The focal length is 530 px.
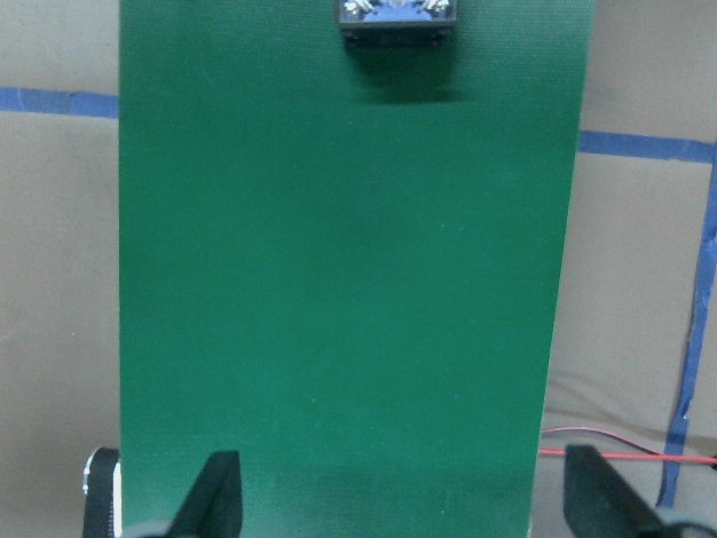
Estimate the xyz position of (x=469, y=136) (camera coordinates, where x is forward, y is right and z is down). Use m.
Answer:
(0.173, 0.036, -0.043)

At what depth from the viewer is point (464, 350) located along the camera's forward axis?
0.605 ft

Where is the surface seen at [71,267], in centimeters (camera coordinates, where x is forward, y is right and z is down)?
(25.1, -13.5, -0.1)

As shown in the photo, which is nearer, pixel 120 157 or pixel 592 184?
pixel 120 157

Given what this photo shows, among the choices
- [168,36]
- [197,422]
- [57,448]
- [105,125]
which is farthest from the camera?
[57,448]

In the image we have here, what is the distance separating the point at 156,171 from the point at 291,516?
0.130 meters

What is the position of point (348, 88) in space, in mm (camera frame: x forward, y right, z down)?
(170, -3, -58)

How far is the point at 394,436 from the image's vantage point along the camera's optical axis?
0.621ft

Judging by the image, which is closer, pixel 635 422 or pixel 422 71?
pixel 422 71

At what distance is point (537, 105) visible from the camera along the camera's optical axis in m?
0.172

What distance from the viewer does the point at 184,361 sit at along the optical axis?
18.2cm

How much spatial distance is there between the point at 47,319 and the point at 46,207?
0.176ft

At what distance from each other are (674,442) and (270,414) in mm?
211

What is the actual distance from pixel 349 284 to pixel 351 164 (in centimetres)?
4.0

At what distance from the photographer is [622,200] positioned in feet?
0.818

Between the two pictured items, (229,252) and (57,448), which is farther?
(57,448)

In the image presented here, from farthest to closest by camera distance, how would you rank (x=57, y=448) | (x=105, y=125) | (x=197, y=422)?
(x=57, y=448) → (x=105, y=125) → (x=197, y=422)

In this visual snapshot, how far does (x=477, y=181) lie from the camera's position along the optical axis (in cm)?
17.5

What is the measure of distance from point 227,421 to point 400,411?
61mm

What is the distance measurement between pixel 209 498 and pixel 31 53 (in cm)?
21.8

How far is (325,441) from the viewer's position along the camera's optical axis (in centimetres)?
18.9

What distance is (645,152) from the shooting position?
0.806 feet

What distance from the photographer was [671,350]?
0.857 feet
